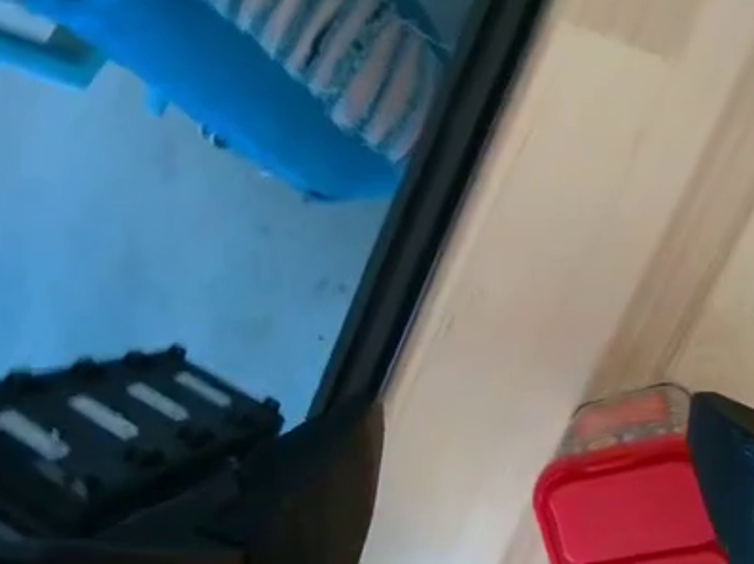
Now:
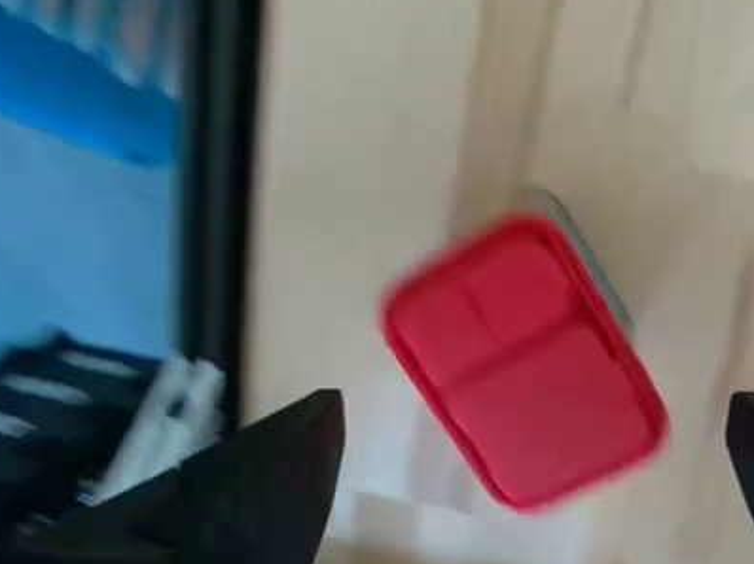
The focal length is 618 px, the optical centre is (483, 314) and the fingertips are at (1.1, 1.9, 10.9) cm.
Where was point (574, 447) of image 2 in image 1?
out of view
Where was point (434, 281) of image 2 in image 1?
[597, 472]
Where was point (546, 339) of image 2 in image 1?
[681, 555]
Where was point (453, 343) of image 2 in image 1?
[596, 532]
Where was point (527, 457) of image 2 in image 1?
out of view
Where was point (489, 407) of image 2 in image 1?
out of view
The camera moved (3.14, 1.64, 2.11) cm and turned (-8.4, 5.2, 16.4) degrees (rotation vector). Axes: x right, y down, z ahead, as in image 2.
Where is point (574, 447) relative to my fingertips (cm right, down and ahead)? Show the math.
Match in image 1: out of view, so can't triangulate
Estimated depth ≈ 14.1 cm
Right of the camera = (x − centre x) × depth ÷ focal length = (574 − 483) × 14.1 ÷ 618 = 2.1 cm
Down from the camera = (y − centre y) × depth ÷ focal length = (447 − 314) × 14.1 ÷ 618 = 3.0 cm
Offset = (right, down, depth) − fingertips = (2.1, 3.0, 14.1) − (1.1, 1.9, 10.9) = (1.0, 1.1, 3.2) cm
Would closing now pinch that exact spot? no
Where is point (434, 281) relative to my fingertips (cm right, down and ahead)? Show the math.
Match in image 1: (597, 472)
Lens distortion: small
Without the rotation = (597, 472) rotated by (8.4, -5.2, -16.4) degrees = (564, 349)
Shift in x = 564 − 434 = 130 px
Pixels from centre = 564 − 483 = 81 px
Depth = (focal length × move right − pixels from centre × move ahead) ÷ shift = (618 × 3.14 − 81 × 2.11) ÷ 130 = (1940.52 − 170.91) ÷ 130 = 1769.61 ÷ 130 = 13.6 cm
Right of the camera = (x − centre x) × depth ÷ focal length = (434 − 483) × 13.6 ÷ 618 = -1.1 cm
Down from the camera = (y − centre y) × depth ÷ focal length = (281 − 314) × 13.6 ÷ 618 = -0.7 cm
Offset = (right, down, depth) − fingertips = (-1.1, -0.7, 13.6) − (1.1, 1.9, 10.9) = (-2.2, -2.6, 2.7) cm
Would closing now pinch that exact spot? no
